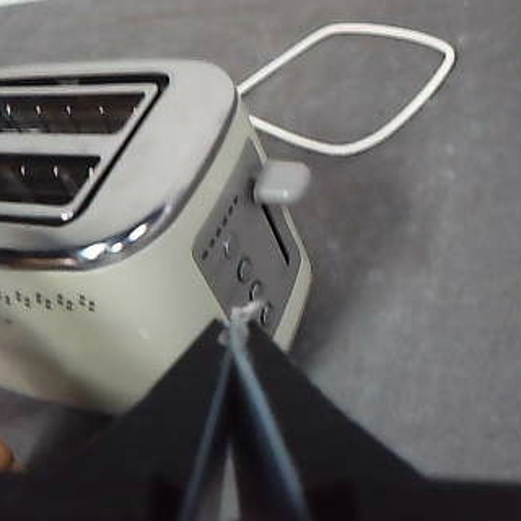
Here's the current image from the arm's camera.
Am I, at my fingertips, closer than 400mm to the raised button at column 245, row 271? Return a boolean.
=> True
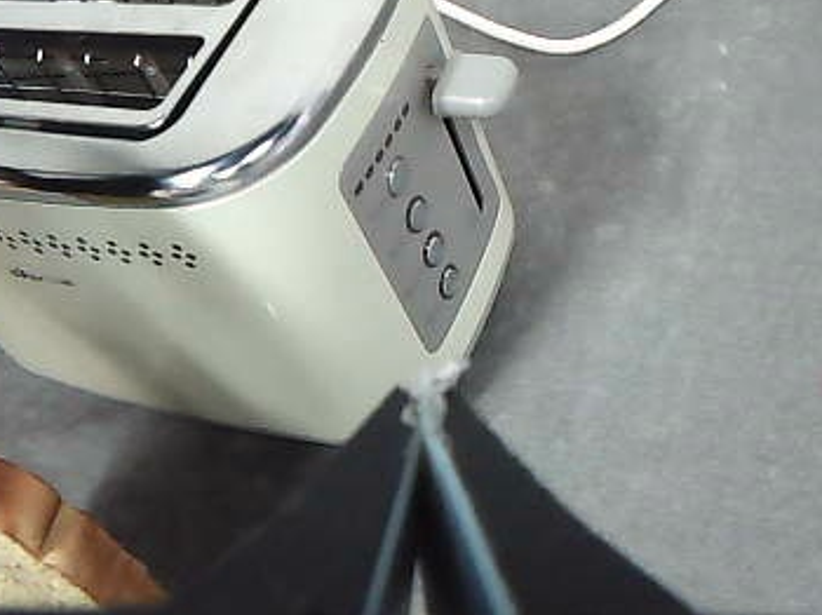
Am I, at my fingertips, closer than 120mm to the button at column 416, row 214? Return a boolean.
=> False
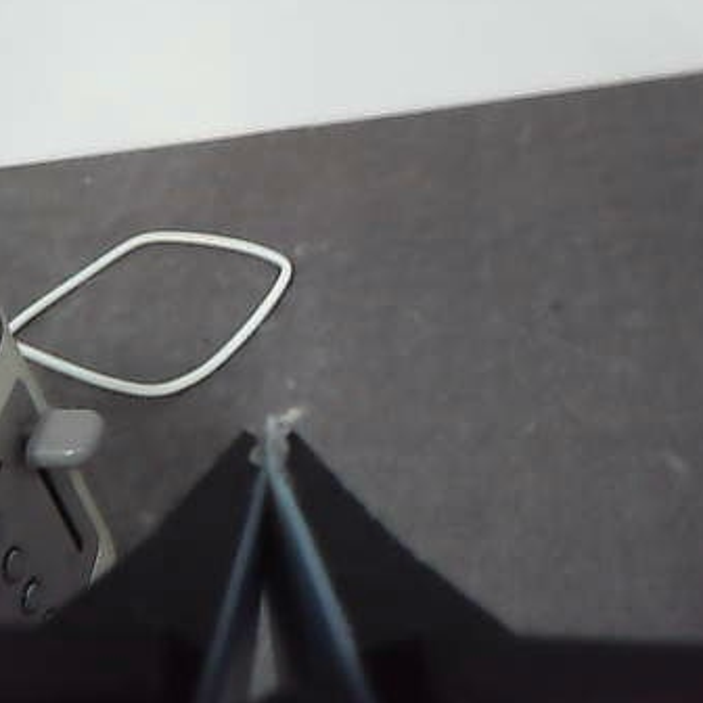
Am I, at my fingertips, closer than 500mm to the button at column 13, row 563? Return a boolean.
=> True
